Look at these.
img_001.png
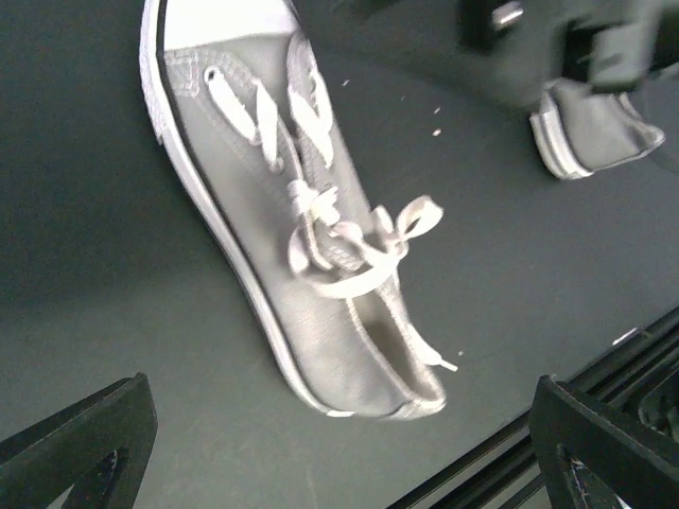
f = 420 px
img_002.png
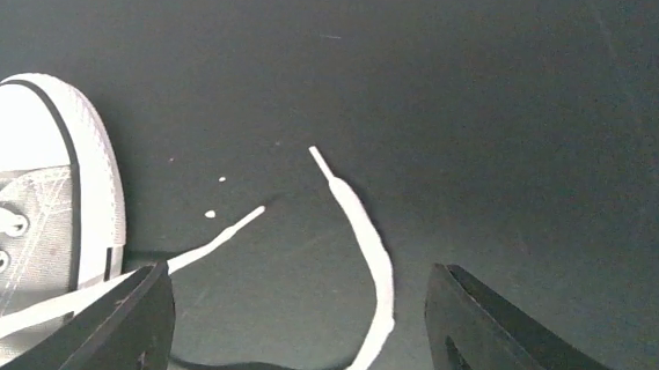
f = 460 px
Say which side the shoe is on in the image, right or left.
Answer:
left
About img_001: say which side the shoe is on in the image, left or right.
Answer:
right
